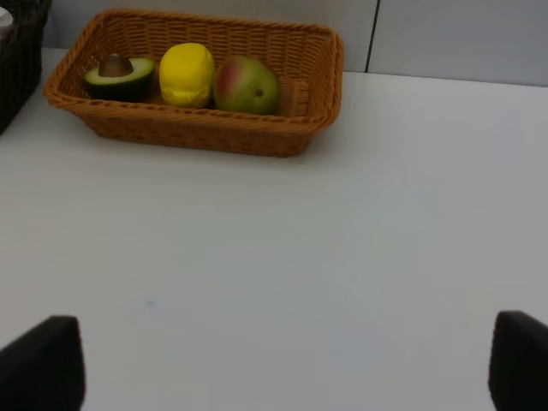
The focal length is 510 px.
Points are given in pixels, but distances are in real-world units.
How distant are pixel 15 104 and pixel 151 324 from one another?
322 millimetres

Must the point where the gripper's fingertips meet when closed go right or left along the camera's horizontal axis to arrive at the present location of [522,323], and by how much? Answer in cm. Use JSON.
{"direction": "right", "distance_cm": 4.7}

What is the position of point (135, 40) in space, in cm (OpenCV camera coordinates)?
(-16.5, -20.4, 62.9)

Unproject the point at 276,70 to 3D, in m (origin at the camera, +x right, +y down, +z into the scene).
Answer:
(0.005, -0.166, 0.620)

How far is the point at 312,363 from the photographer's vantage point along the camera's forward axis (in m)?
0.373

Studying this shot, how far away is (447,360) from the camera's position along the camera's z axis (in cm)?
37.7

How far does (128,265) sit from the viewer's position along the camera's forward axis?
43.4 centimetres

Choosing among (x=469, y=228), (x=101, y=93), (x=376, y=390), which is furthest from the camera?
(x=101, y=93)

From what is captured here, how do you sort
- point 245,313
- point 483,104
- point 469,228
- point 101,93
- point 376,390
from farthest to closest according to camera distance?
point 483,104
point 101,93
point 469,228
point 245,313
point 376,390

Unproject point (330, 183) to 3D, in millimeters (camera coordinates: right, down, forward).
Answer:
(57, -25, 507)

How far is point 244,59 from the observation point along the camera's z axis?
506mm

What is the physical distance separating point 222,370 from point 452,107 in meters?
0.410

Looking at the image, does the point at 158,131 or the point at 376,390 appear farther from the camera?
the point at 158,131

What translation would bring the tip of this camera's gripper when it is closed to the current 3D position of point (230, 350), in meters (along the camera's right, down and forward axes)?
(-0.035, 0.073, 0.259)

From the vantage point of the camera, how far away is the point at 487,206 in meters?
0.488

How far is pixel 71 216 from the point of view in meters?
0.472

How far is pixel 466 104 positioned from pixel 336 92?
19.3cm

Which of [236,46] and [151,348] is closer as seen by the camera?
[151,348]

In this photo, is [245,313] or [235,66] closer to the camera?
[245,313]

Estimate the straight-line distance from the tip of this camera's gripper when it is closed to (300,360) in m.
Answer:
0.267

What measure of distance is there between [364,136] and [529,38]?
0.749 ft

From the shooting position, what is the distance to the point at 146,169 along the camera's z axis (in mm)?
518

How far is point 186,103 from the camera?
1.703 ft

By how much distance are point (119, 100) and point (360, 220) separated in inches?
11.07

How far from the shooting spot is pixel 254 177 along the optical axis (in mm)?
513

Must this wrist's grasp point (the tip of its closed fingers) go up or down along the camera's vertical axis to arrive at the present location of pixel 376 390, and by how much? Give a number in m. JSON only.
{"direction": "down", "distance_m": 0.095}

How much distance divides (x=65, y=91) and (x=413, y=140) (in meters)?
0.362
